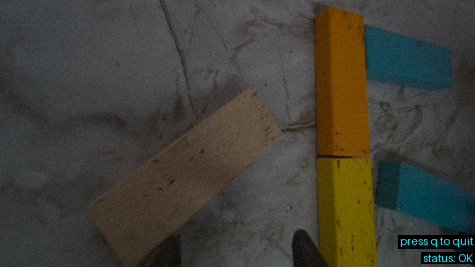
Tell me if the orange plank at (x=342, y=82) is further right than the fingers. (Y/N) Y
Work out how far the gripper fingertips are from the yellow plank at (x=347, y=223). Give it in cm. 7.3 cm
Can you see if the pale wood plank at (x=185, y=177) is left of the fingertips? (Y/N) Y
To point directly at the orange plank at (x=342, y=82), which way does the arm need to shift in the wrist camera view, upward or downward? Up
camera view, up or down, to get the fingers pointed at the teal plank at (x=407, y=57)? Up
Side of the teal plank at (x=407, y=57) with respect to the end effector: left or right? Right
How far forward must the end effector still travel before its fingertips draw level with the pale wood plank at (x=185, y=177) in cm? 1.7 cm
